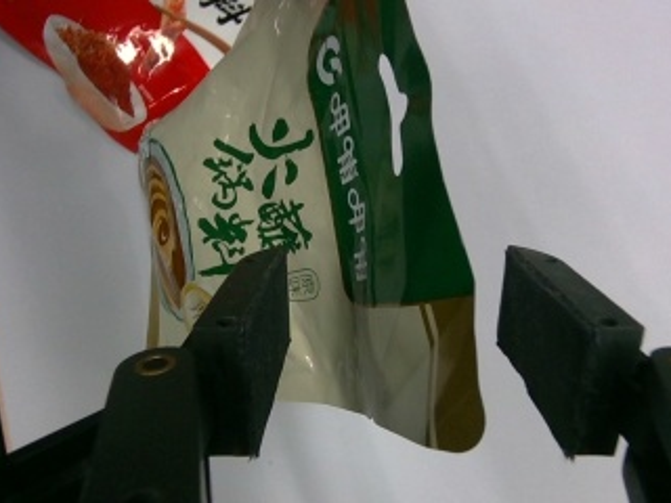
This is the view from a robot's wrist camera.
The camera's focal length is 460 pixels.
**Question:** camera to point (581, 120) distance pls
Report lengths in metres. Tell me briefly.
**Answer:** The z-distance from the camera to point (581, 120) is 0.276 metres.

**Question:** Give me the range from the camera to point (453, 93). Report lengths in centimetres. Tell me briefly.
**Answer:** From the viewpoint of this photo, point (453, 93) is 27.2 centimetres away.

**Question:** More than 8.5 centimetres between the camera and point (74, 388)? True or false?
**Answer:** true

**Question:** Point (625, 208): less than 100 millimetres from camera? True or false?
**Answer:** false

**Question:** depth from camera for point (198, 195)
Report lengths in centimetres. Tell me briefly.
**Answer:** Point (198, 195) appears at a camera distance of 15.7 centimetres.

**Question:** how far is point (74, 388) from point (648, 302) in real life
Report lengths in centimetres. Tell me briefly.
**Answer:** The segment joining point (648, 302) and point (74, 388) has a length of 29.3 centimetres.

